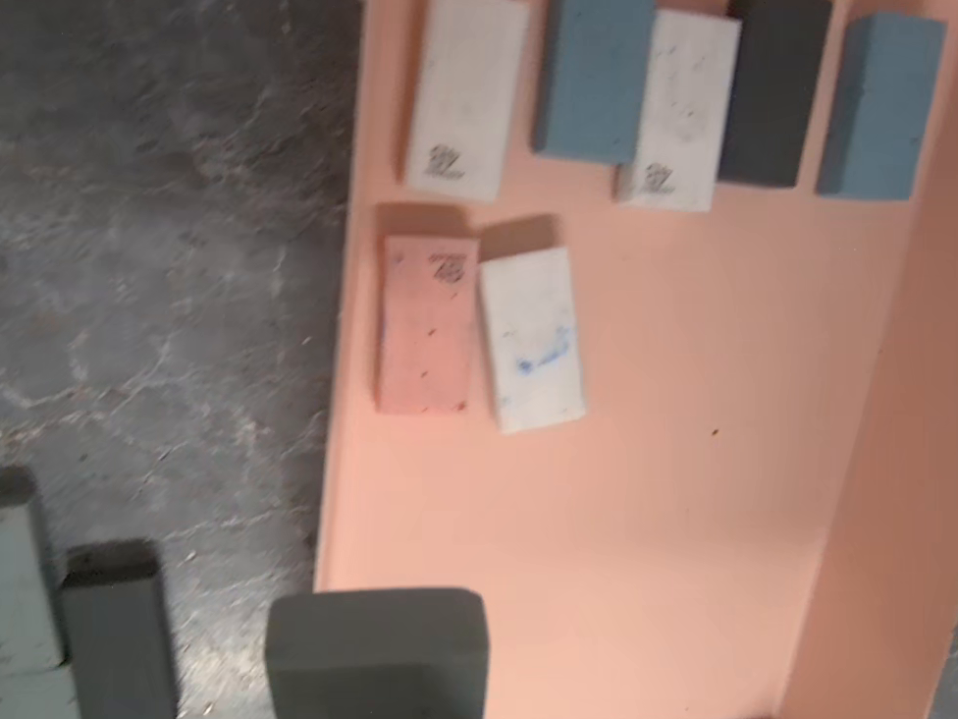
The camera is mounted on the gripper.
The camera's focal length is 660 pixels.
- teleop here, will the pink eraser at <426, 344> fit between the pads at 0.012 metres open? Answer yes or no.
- No.
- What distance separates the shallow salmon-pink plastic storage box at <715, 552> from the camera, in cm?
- ~21.2 centimetres.
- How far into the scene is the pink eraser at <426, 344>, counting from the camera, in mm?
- ~173 millimetres.
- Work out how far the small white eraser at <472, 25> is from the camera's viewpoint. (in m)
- ~0.156 metres.
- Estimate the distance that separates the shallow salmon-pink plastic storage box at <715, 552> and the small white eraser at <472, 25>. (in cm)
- ~16.3 centimetres.
